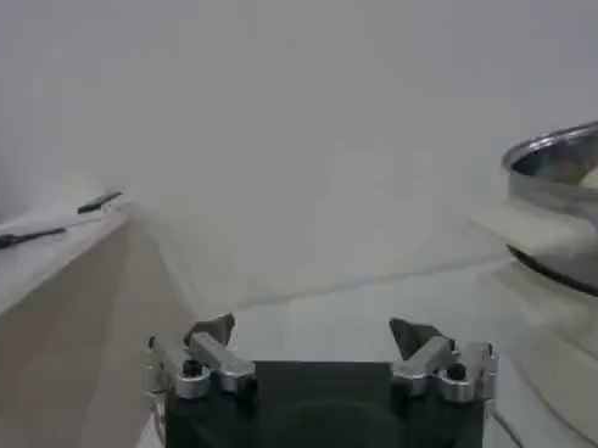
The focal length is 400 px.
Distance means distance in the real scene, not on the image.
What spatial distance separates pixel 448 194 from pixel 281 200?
258mm

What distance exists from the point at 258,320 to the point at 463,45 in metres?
0.501

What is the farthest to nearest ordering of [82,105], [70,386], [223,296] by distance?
[70,386]
[223,296]
[82,105]

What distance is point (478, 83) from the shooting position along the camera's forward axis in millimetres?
571

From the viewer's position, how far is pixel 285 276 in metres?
0.672

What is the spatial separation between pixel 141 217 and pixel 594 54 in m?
0.705

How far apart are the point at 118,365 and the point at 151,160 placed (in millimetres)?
399

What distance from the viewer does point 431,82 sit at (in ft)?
1.882

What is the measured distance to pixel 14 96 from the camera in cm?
59.8

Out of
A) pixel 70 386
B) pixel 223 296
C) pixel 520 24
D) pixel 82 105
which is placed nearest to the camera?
pixel 520 24

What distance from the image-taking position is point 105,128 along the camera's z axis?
0.609 meters

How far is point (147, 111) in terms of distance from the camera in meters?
0.600

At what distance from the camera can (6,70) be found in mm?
587

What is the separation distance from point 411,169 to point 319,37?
23.4 cm

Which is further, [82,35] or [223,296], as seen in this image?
[223,296]

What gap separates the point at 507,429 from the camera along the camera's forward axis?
358mm

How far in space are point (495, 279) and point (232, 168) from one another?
407mm

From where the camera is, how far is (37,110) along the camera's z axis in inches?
23.73

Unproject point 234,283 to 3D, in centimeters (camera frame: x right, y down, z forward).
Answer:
(-11.0, 10.0, 68.0)

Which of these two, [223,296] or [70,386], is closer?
[223,296]

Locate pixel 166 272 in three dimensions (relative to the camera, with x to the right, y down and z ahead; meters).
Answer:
(-0.226, 0.082, 0.678)

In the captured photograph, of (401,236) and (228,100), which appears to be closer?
(228,100)

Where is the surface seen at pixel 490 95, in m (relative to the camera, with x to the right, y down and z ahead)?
(0.273, -0.184, 0.576)
